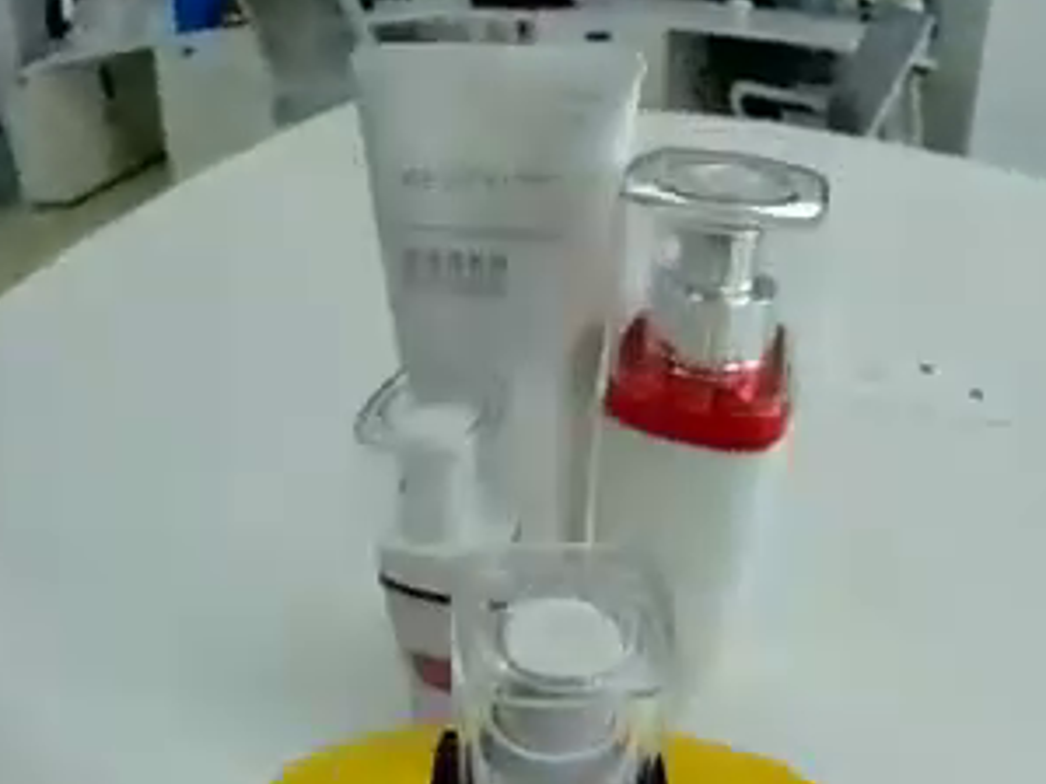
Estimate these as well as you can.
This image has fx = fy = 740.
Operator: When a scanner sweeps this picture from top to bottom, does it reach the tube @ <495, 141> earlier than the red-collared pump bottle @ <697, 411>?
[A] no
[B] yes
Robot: [B] yes
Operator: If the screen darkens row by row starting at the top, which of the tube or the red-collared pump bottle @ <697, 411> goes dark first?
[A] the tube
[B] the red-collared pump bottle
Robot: [A] the tube
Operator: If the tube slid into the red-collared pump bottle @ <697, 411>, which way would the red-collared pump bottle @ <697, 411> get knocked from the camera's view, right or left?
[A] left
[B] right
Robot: [B] right
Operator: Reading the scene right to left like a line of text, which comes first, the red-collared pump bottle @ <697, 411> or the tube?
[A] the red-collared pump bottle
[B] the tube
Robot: [A] the red-collared pump bottle
